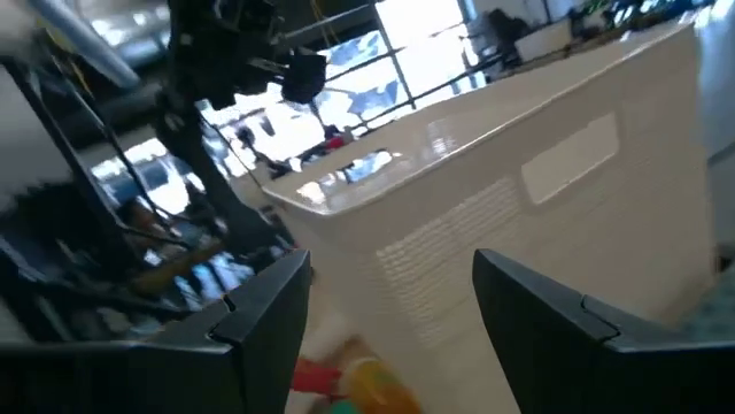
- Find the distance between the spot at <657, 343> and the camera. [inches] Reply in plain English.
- The depth of the spot at <657, 343> is 2.2 in.
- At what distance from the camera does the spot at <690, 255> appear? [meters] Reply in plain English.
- Relative to the camera, the spot at <690, 255> sits at a depth of 0.254 m.
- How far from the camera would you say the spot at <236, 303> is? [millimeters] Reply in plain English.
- The camera is separated from the spot at <236, 303> by 71 mm.
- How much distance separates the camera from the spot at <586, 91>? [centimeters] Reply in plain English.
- The range from the camera to the spot at <586, 91> is 20.3 cm.
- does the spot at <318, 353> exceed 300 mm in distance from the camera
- yes
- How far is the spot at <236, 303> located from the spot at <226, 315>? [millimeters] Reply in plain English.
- The actual distance between the spot at <236, 303> and the spot at <226, 315> is close to 5 mm.
